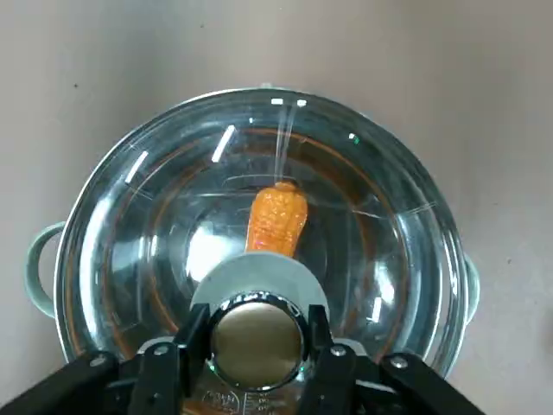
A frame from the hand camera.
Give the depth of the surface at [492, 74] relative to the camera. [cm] ~35.1 cm.
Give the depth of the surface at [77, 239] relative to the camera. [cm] ~20.5 cm.
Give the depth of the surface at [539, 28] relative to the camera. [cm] ~35.1 cm.
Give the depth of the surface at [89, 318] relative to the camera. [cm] ~21.1 cm.
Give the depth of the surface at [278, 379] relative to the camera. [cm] ~13.5 cm.
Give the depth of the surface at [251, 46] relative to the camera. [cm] ~34.1 cm.
